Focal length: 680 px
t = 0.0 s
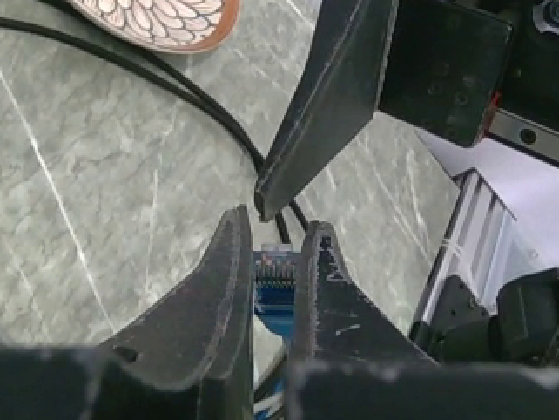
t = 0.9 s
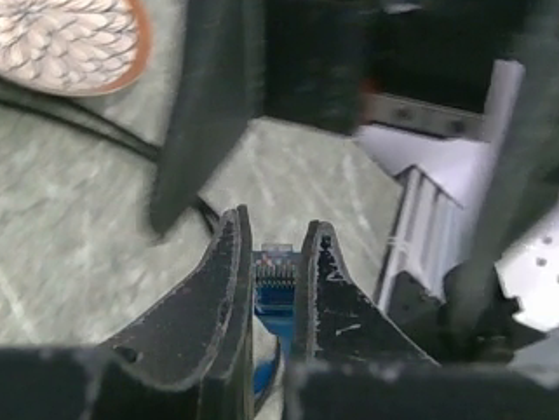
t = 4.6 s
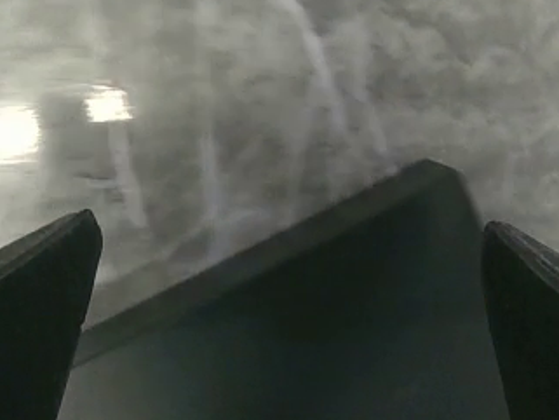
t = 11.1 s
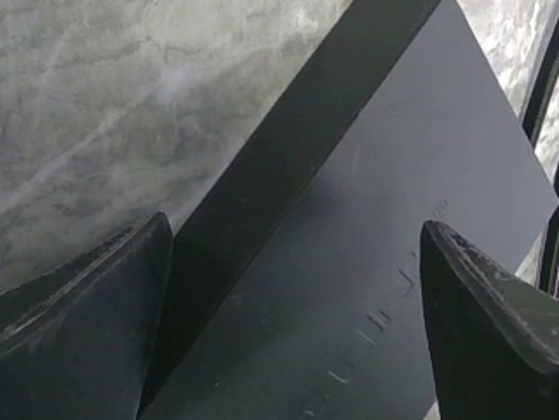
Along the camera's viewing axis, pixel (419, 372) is 7.6 inches out.
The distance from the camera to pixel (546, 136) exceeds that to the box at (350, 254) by 3.6 inches.
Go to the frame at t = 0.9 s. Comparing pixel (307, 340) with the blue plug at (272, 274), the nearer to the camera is pixel (307, 340).
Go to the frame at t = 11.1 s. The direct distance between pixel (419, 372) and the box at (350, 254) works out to 2.1 inches.
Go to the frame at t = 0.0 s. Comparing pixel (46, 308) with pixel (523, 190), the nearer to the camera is pixel (46, 308).
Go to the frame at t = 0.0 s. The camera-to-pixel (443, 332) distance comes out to 25.6 inches.
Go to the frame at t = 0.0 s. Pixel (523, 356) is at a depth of 21.5 inches.
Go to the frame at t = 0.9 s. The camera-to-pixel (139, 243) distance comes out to 21.1 inches.
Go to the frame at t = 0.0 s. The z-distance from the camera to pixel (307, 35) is 28.2 inches.
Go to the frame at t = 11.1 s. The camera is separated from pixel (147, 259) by 5.5 inches.
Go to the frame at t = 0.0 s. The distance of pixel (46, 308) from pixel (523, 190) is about 24.6 inches.
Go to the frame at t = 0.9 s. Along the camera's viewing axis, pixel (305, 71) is 9.3 inches out.
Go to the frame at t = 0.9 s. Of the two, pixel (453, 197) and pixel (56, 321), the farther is pixel (453, 197).
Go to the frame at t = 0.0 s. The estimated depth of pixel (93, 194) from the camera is 18.2 inches.
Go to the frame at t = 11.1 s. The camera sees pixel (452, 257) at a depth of 4.7 inches.
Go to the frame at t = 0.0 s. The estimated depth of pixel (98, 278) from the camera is 17.3 inches.
